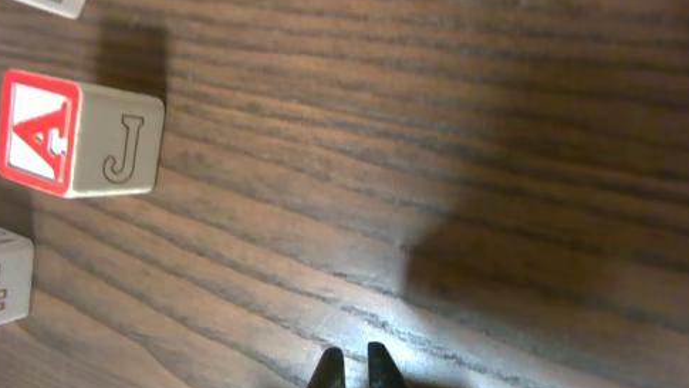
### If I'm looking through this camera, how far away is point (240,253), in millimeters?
136 mm

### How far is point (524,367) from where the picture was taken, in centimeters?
10.8 cm

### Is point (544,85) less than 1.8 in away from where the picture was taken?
no

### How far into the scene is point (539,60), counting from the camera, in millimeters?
105 mm

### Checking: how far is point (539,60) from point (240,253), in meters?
0.093 m

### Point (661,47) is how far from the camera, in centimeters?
9.6 cm

